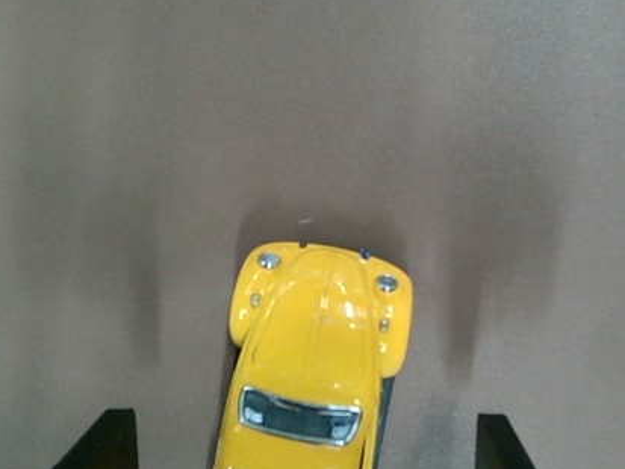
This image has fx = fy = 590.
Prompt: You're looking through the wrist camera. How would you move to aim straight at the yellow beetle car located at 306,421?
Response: Left by 0.000 m and up by 0.011 m

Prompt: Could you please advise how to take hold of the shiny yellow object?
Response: Please hold it gently by its two sides to avoid scratching the glossy finish.

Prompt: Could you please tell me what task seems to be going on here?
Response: Picking up a toy car

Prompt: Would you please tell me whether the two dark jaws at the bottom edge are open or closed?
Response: The jaws are open, with a gap between them.

